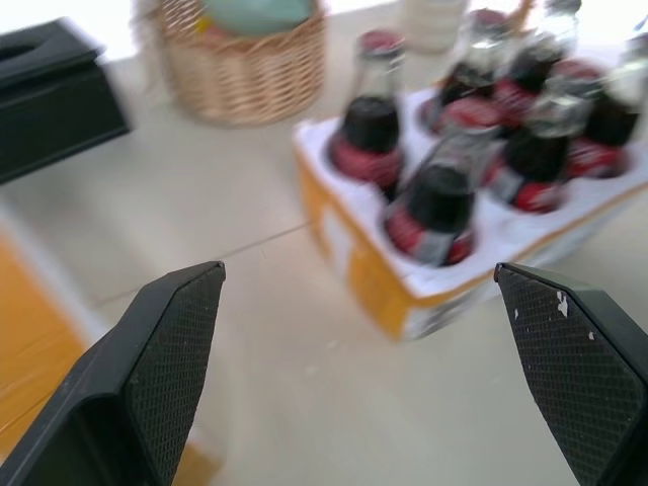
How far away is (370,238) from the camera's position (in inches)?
10.03

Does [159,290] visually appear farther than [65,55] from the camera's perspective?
No

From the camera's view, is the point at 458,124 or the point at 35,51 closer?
the point at 458,124

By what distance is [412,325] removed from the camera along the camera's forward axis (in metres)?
0.278

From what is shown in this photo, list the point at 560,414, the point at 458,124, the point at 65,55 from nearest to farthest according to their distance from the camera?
1. the point at 560,414
2. the point at 458,124
3. the point at 65,55

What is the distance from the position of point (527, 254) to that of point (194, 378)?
9.66 inches

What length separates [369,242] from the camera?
10.12 inches

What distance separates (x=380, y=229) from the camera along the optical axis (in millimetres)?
255

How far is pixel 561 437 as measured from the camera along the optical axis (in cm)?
7.5

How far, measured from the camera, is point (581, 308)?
7.2 cm

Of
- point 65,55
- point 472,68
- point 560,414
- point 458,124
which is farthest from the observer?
point 65,55

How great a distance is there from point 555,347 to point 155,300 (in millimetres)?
77

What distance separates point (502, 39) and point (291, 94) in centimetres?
24.3

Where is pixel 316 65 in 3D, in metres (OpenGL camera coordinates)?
(-0.009, 0.203, -0.452)

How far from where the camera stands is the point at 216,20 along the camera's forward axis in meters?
0.438

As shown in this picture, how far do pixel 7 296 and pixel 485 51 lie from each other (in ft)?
0.996

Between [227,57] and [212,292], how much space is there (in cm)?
39.1

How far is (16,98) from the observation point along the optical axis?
0.377 m

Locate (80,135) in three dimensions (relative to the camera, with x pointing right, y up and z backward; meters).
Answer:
(-0.266, 0.119, -0.432)

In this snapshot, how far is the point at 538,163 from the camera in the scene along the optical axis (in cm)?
25.0

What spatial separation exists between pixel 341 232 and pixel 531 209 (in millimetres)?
130

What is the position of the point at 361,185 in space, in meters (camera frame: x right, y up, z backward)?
(0.026, 0.041, -0.280)

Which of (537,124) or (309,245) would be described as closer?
(537,124)
